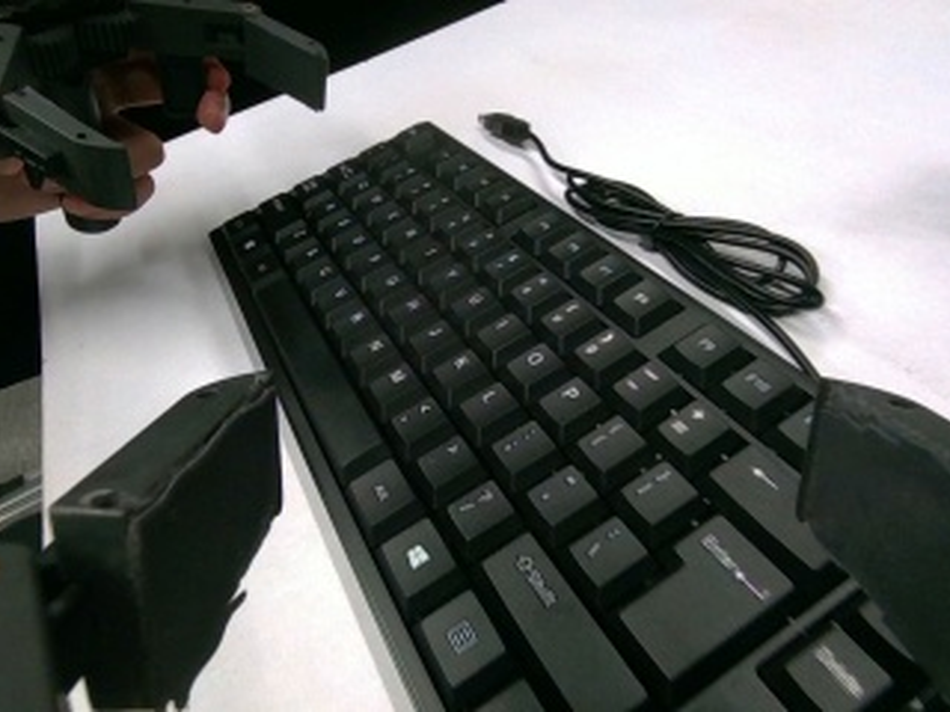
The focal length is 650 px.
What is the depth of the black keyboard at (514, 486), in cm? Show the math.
Actual size ≈ 12.9 cm
Opposite edges: (350, 557), (792, 368)
Apparent size = √((792 - 350)² + (557 - 368)²) = 481 px
Depth = focal length · actual size / apparent size = 650 · 12.9 / 481 = 17.4 cm
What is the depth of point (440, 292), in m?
0.233
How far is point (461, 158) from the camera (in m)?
0.299
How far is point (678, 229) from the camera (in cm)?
24.4
